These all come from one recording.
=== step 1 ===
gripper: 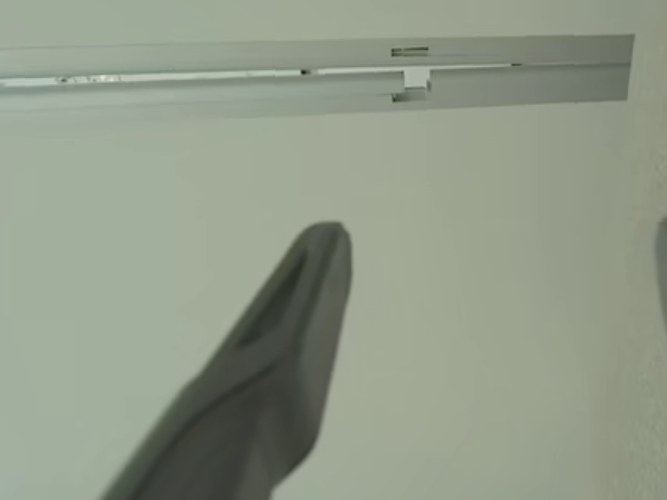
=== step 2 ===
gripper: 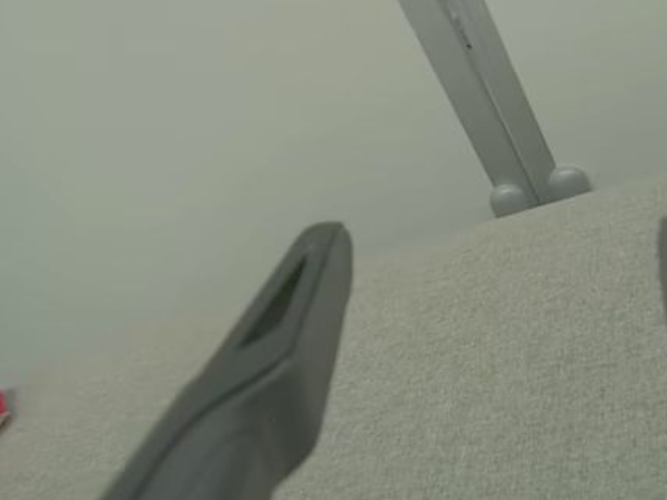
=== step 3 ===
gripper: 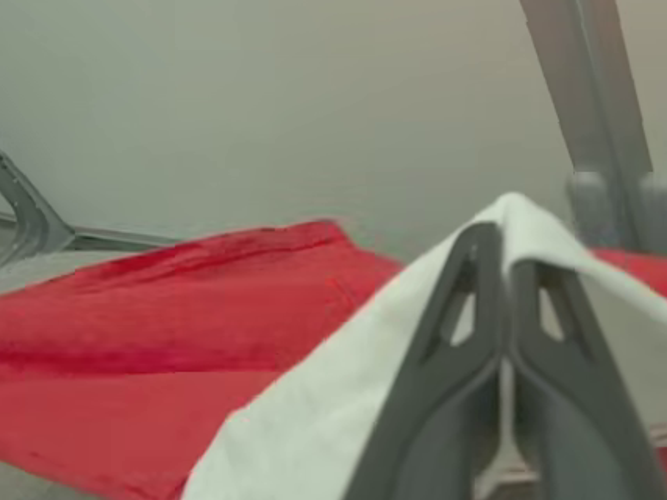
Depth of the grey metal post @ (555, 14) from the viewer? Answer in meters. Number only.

0.516

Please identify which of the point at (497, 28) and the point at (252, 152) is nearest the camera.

point at (497, 28)

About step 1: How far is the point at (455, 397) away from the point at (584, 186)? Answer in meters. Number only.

0.352

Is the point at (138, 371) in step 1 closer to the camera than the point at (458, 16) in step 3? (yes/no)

no

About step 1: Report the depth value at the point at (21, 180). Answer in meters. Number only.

0.856

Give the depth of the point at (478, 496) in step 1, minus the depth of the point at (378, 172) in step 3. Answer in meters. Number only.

0.392

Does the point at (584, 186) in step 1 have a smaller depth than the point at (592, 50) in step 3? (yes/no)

no

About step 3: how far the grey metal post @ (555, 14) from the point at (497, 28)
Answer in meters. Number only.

0.052

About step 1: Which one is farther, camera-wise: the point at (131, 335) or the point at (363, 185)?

point at (131, 335)

